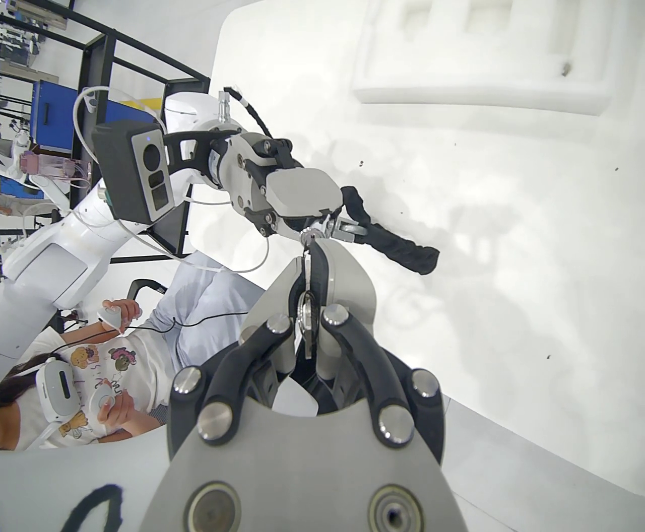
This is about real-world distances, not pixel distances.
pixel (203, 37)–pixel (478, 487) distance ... 111.9 inches.
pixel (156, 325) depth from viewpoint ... 33.7 inches.
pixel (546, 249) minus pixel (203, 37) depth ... -50.3 inches.
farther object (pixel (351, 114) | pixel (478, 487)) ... Pixel (478, 487).
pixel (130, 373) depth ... 28.4 inches.
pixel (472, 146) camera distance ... 12.1 inches.
